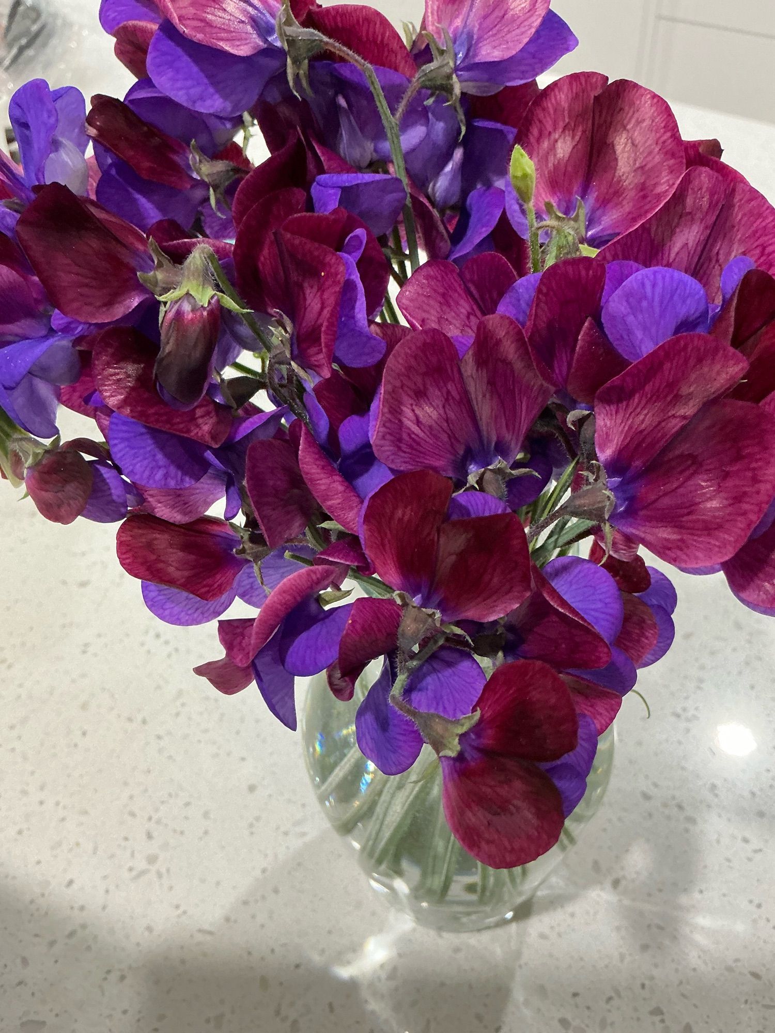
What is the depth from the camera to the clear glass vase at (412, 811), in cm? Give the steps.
Edge pixels: (302, 739), (605, 794)
Real span parallel to the image plane ≈ 17.6 cm
Apparent span = √((605 − 302)² + (794 − 739)²) = 308 px
Focal length ≈ 910 px
Distance from the camera = focal length × real span / apparent span = 910 × 17.6 / 308 = 52.0 cm
